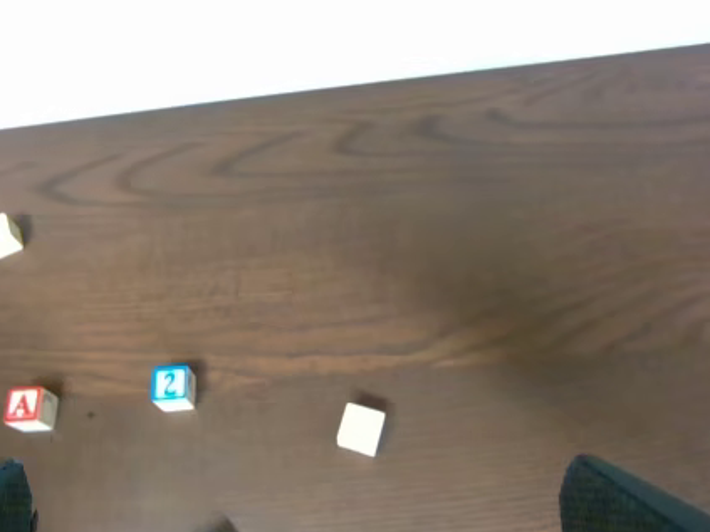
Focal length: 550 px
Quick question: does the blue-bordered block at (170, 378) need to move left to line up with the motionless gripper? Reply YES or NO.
NO.
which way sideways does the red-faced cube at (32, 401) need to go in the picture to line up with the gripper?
Right.
